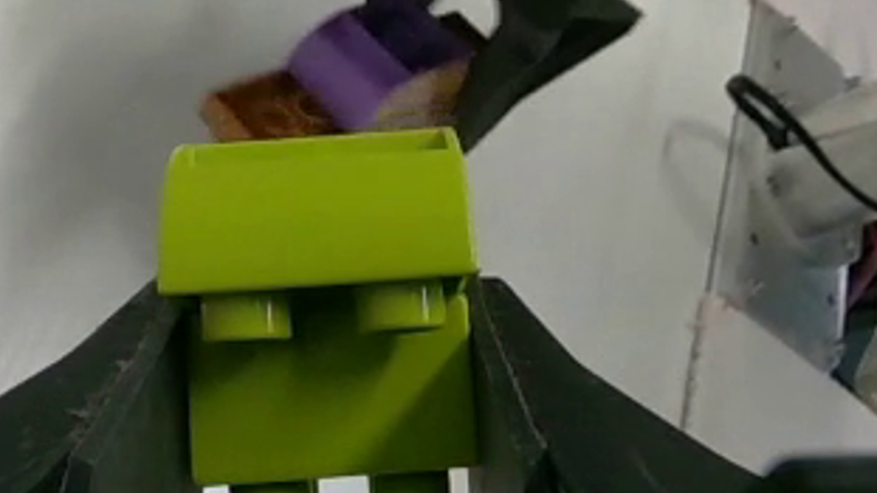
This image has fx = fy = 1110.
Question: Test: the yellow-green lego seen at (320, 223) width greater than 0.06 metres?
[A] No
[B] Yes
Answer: [A]

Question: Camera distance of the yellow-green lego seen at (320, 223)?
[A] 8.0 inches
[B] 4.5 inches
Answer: [B]

